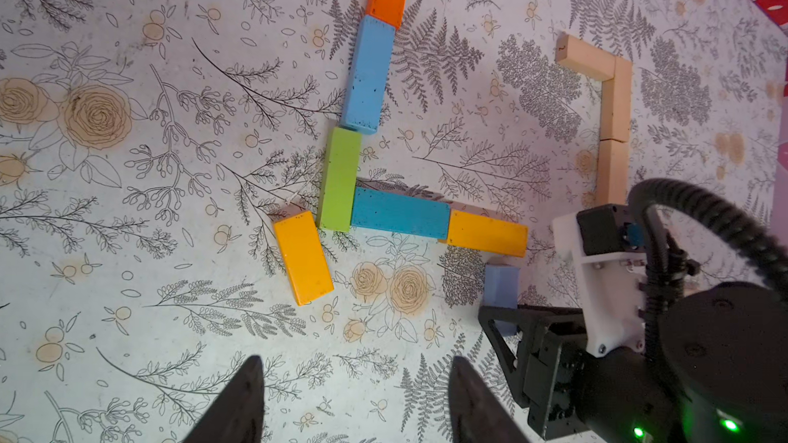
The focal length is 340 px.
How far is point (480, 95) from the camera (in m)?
0.330
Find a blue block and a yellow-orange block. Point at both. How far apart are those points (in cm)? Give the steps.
Blue block: pixel (377, 33), depth: about 27.8 cm
Yellow-orange block: pixel (295, 231), depth: about 24.8 cm
Offset in the image plane: about 15.8 cm
Depth offset = 27.8 - 24.8 = 3.0 cm
Total distance = sqrt(offset in the image plane^2 + depth offset^2) = sqrt(15.8^2 + 3.0^2) = 16.1 cm
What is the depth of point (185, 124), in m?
0.237
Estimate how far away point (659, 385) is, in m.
0.178
